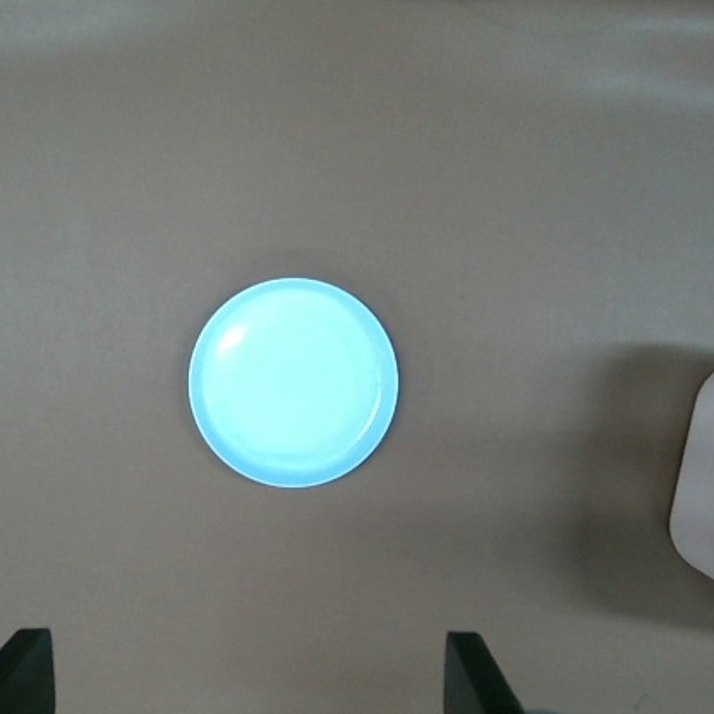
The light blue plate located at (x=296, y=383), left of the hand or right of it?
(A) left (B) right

B

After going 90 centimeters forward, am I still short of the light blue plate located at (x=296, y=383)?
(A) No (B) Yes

A

